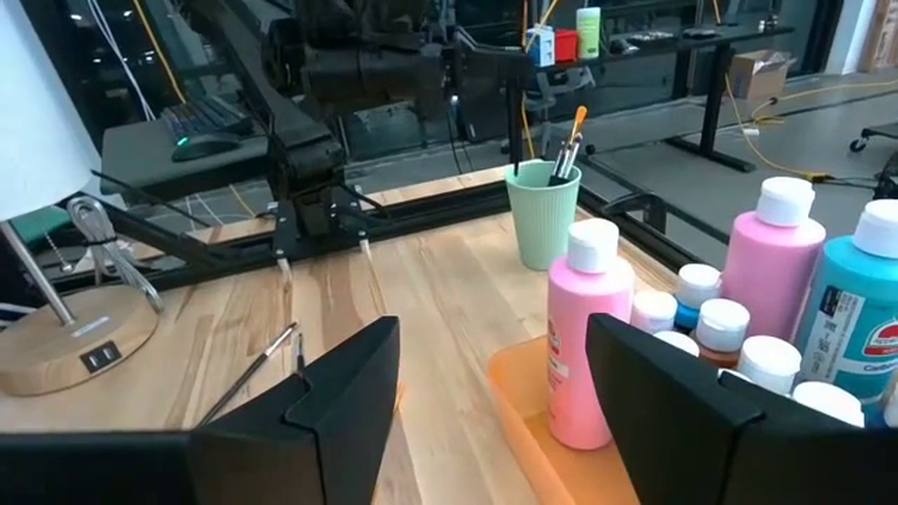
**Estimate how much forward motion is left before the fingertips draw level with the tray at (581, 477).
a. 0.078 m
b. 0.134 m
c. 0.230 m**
b

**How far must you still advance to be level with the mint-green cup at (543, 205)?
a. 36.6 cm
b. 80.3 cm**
a

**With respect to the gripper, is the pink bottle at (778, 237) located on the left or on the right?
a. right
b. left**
a

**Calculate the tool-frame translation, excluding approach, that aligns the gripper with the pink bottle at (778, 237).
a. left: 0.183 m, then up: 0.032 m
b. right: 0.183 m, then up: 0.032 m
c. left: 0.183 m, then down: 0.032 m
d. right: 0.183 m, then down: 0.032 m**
d

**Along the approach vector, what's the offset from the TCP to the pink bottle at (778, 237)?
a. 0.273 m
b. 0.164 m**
b

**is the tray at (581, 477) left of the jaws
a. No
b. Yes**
a

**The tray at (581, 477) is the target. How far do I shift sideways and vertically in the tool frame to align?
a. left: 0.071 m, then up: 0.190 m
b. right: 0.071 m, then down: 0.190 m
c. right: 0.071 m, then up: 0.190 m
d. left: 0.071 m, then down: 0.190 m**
b

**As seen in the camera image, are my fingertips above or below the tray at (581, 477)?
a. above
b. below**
a

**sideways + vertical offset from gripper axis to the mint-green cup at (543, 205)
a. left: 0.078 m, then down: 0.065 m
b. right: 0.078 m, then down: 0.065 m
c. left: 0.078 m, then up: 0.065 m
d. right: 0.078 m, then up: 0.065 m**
b

